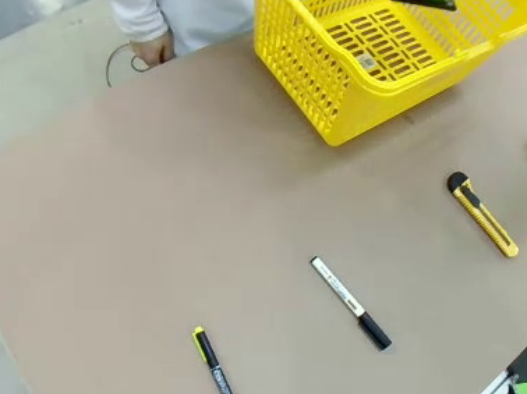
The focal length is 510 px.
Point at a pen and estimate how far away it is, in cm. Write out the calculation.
Pixel: (365, 320)
Endpoints: (312, 258), (386, 347)
Size in pixels = √((386 - 312)² + (347 - 258)²) = 116 px
True size ≈ 13.7 cm
Distance from the camera = focal length · true size / size in pixels = 510 · 13.7 / 116 = 60.2 cm
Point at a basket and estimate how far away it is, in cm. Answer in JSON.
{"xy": [347, 27], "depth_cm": 73.2}
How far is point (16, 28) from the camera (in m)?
1.513
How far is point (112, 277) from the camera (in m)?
0.526
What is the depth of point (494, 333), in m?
0.644
